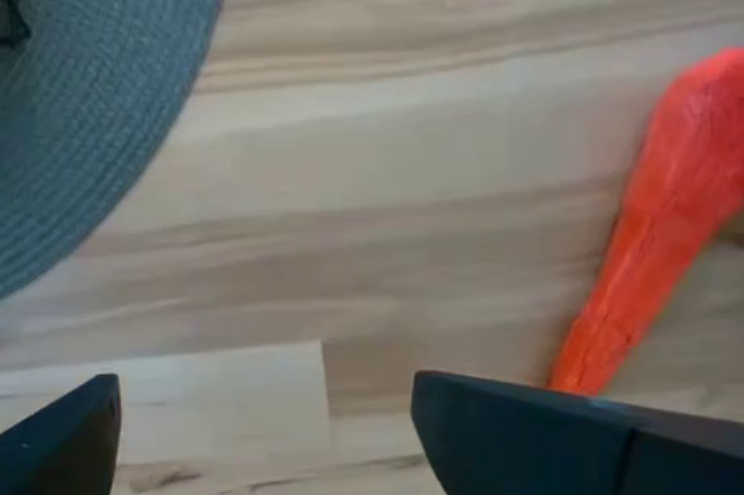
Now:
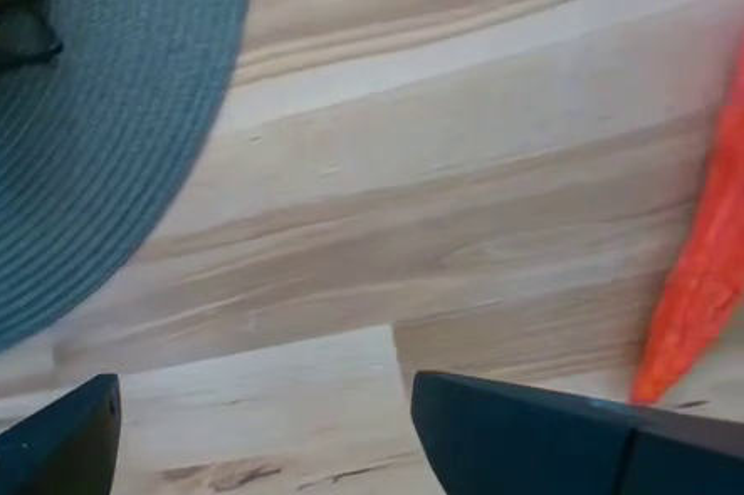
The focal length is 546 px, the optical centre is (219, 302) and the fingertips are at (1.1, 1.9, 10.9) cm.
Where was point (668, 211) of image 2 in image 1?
[578, 262]
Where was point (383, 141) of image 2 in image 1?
[330, 166]
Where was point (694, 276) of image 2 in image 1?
[596, 321]
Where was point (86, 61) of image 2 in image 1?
[52, 50]
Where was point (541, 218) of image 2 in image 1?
[467, 255]
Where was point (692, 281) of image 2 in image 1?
[594, 326]
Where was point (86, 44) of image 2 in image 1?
[54, 34]
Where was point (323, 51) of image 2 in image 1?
[281, 72]
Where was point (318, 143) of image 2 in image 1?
[269, 159]
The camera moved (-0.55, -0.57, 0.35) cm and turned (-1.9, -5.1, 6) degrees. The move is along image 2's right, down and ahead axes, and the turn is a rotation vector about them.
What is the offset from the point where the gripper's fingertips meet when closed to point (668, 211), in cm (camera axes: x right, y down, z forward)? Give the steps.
Match in image 1: (578, 262)
Lens distortion: small
Corrected for the turn = (578, 262) rotated by (1.9, 5.1, -6) degrees = (646, 198)
Shift in x = 646 − 668 = -22 px
Pixels from centre = 646 − 219 = 427 px
Depth = (focal length × move right − pixels from centre × move ahead) ÷ shift = (546 × (-0.55) − 427 × 0.35) ÷ (-22) = (-300.3 − 149.45) ÷ (-22) = -449.75 ÷ (-22) = 20.4 cm
Right of the camera ≈ 17.0 cm
Down from the camera ≈ -3.4 cm
Offset = (right, down, depth) − fingertips = (17.0, -3.4, 20.4) − (1.1, 1.9, 10.9) = (15.9, -5.3, 9.5) cm
Between the fingers? no
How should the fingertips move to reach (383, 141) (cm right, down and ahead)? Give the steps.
Match in image 1: (330, 166)
Lens distortion: small, but the point shifts too little to triangulate reliably
Estimated depth ≈ 21.5 cm
Right of the camera = (x − centre x) × depth ÷ focal length = (383 − 219) × 21.5 ÷ 546 = 6.5 cm
Down from the camera = (y − centre y) × depth ÷ focal length = (141 − 302) × 21.5 ÷ 546 = -6.3 cm
Offset = (right, down, depth) − fingertips = (6.5, -6.3, 21.5) − (1.1, 1.9, 10.9) = (5.4, -8.2, 10.6) cm
Between the fingers? no
